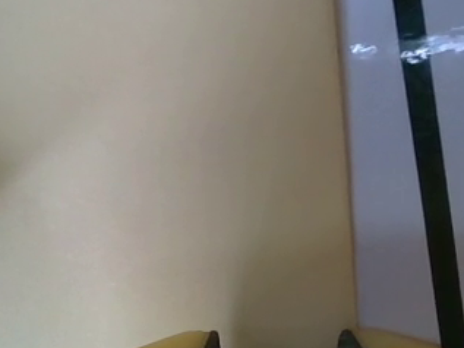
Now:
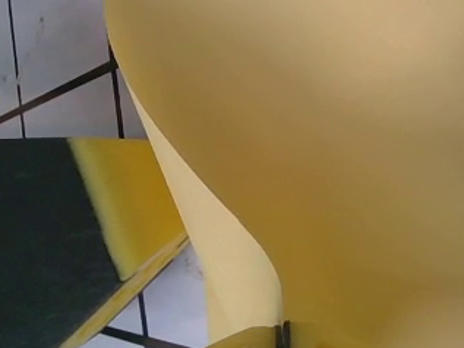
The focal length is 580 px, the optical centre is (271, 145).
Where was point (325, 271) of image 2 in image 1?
out of view
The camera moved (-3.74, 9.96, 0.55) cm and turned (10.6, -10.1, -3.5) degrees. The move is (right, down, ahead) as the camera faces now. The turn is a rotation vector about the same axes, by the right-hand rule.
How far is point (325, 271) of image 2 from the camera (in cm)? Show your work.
Match in image 1: out of view, so can't triangulate
Depth by eye ≈ 12.7 cm
